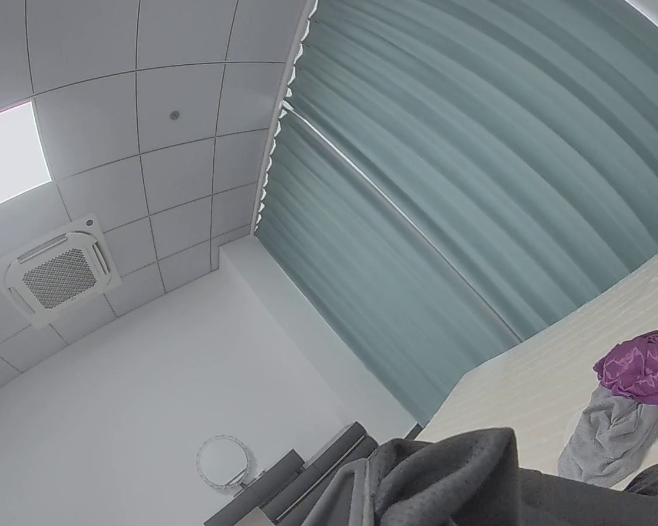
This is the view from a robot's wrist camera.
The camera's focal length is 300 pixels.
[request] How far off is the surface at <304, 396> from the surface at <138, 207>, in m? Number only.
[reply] 2.33
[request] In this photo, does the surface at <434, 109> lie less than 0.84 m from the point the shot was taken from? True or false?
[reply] False
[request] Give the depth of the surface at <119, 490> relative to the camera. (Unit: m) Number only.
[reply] 2.02
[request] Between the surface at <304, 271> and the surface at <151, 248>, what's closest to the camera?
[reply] surface at <151, 248>
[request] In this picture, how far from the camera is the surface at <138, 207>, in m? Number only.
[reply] 2.30
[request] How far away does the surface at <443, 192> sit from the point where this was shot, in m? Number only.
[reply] 1.75
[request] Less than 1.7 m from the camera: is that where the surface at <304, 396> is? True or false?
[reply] False
